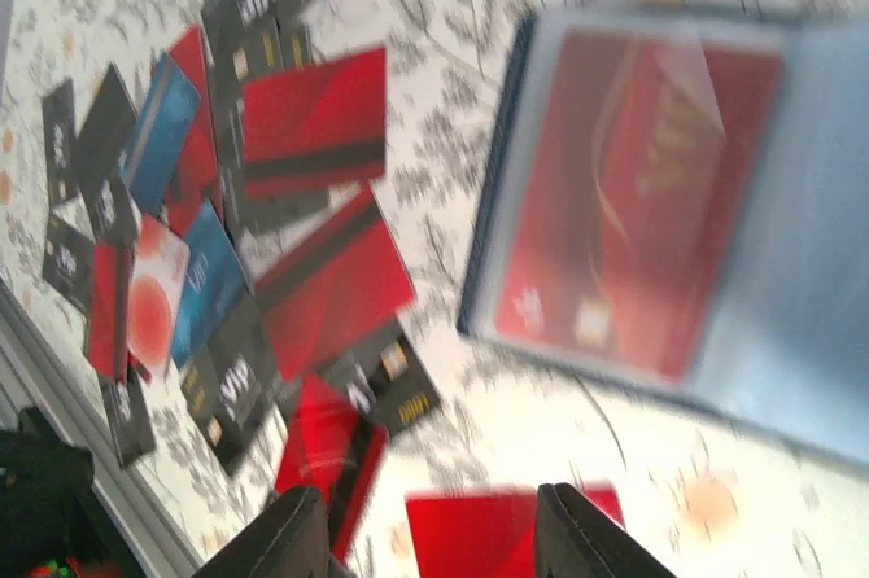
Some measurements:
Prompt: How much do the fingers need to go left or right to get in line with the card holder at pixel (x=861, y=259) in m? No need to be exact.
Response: 0.10 right

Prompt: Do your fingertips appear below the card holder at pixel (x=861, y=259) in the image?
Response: Yep

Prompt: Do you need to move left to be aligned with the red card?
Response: Nope

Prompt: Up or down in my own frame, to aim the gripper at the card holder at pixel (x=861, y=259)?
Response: up

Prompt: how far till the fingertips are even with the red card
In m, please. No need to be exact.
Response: 0.07

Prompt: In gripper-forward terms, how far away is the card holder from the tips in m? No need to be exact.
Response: 0.06

